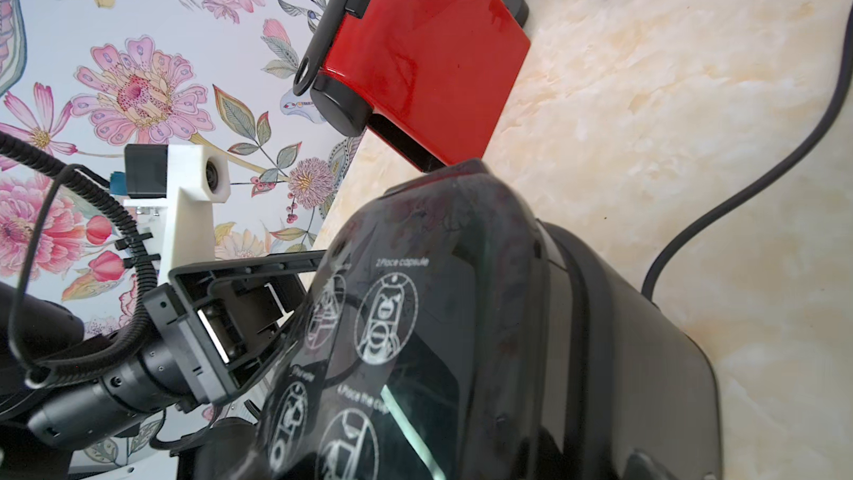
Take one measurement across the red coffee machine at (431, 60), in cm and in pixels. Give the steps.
Actual size ≈ 21.5 cm
Edge pixels: (324, 11), (507, 96)
Size in pixels = √((507 - 324)² + (96 - 11)²) = 202 px
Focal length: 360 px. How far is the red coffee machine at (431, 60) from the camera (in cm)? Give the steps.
Distance from the camera = focal length · actual size / size in pixels = 360 · 21.5 / 202 = 38.3 cm
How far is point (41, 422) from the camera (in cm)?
18.9
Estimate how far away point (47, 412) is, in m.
0.190
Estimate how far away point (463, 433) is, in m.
0.077
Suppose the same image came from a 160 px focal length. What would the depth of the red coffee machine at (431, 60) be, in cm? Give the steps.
Distance from the camera = focal length · actual size / size in pixels = 160 · 21.5 / 202 = 17.0 cm
